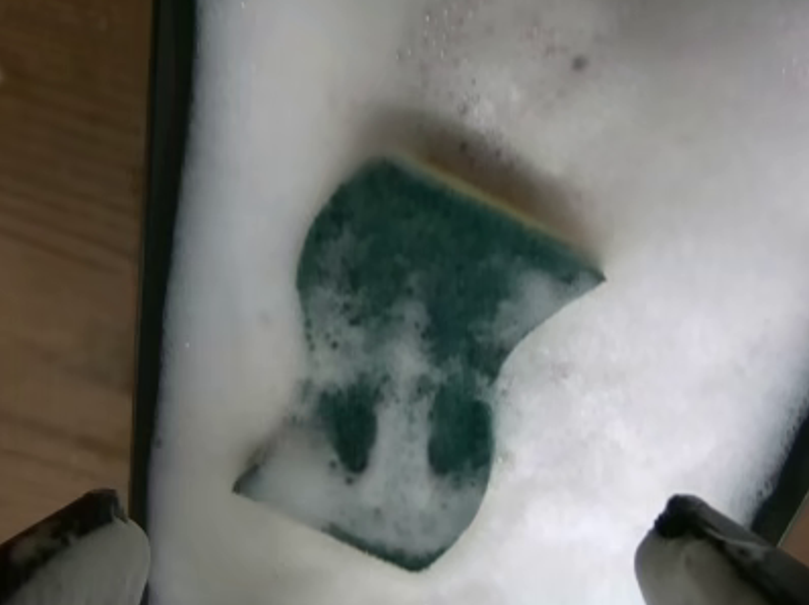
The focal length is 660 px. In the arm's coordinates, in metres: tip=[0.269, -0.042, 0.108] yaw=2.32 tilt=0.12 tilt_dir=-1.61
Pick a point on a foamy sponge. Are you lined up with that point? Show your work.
Foamy sponge: at (433, 275)
Where the gripper would land: (419, 285)
Offset right in the image ≈ 0.004 m
Offset up in the image ≈ 0.003 m
Image right, in the arm's axes = (cos(yaw), sin(yaw)) = (cos(2.32), sin(2.32)) = (-0.681, 0.732)
Image up, in the arm's axes = (-sin(yaw), cos(yaw)) = (-0.732, -0.681)
Move = offset right · image right + offset up · image up = 0.004 · (-0.681, 0.732) + 0.003 · (-0.732, -0.681) = (-0.005, 0.001) m
Target = tip + move = (0.269, -0.042) + (-0.005, 0.001) = (0.264, -0.041) m
Distance to move = √((-0.005)² + 0.001²) = 0.005 m
Lined up (within 0.02 m)? 0.005 < 0.02, so yes
